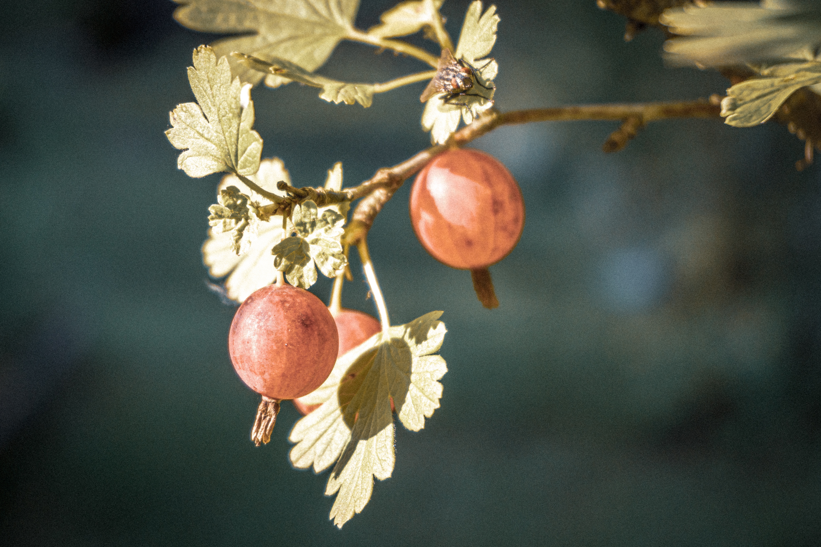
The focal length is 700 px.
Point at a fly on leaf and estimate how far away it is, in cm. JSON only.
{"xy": [450, 79], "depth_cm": 8.2}
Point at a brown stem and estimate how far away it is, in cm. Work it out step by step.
Location: (470, 133)
Edge pixels: (263, 212), (720, 107)
Size in pixels = √((720 - 263)² + (212 - 107)²) = 469 px
Physical size ≈ 6.7 cm
Depth = focal length × physical size / size in pixels = 700 × 6.7 / 469 = 10.0 cm
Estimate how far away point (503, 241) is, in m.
0.096
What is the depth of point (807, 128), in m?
0.113
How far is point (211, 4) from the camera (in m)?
0.104
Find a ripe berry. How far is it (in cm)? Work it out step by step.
Location: (467, 213)
Edge pixels: (449, 150), (493, 306)
Size in pixels = √((493 - 449)² + (306 - 150)²) = 162 px
Physical size ≈ 2.2 cm
Depth = focal length × physical size / size in pixels = 700 × 2.2 / 162 = 9.5 cm
